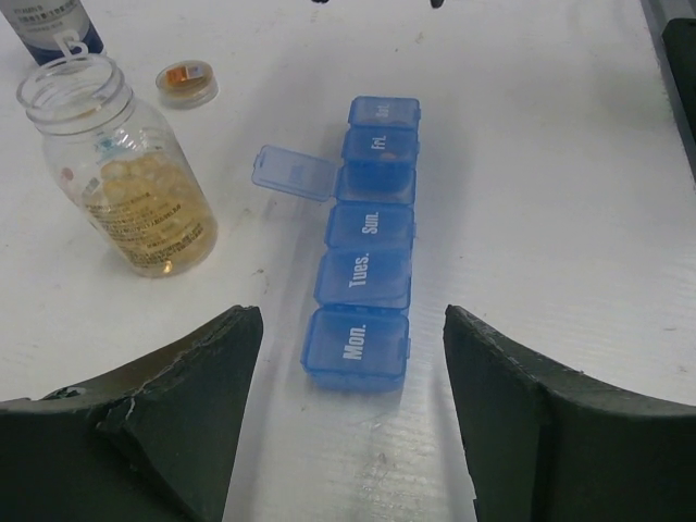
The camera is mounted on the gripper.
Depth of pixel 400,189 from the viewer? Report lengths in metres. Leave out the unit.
0.210
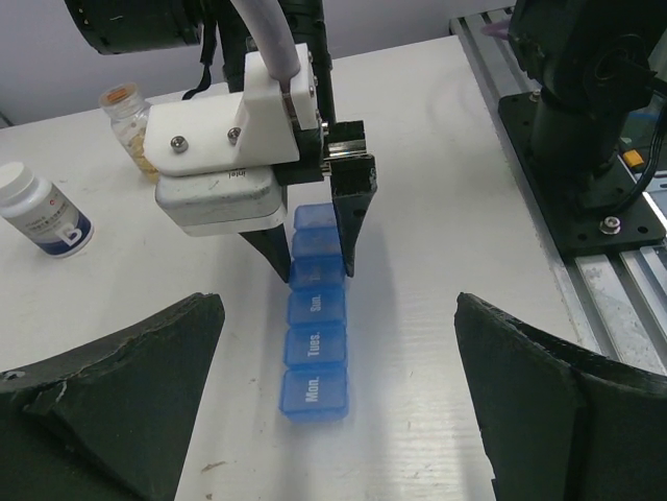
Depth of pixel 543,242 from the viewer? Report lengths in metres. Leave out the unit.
0.304
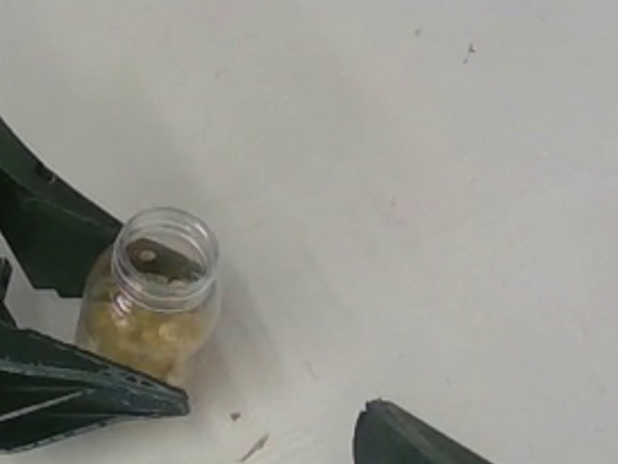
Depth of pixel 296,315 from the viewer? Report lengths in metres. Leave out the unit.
0.384
